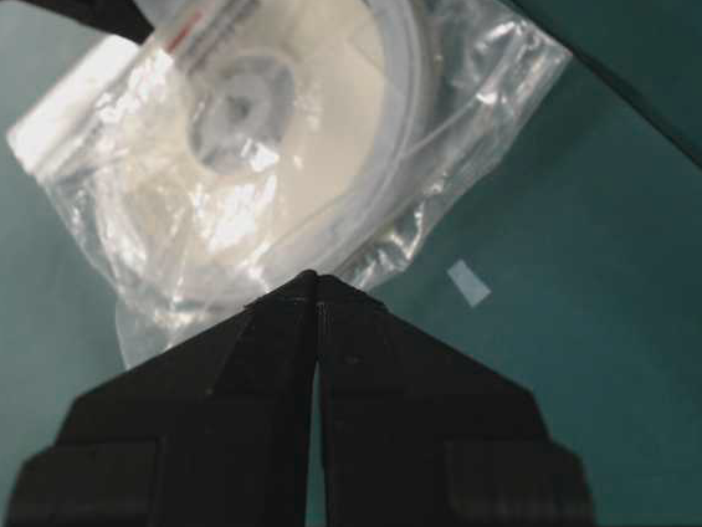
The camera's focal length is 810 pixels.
Weighing pixel <562, 3> against pixel <198, 93> for camera distance, the nearer is pixel <562, 3>.
The segment joining pixel <562, 3> and pixel <101, 363> has a length of 255 mm.
Measured point to point, pixel <444, 148> and pixel <624, 387> are 110 mm apart.
The z-distance from the camera to pixel <624, 387> is 265 mm.
The depth of pixel <101, 363> is 377 mm.
From the lens, pixel <495, 60> is about 304 mm away.
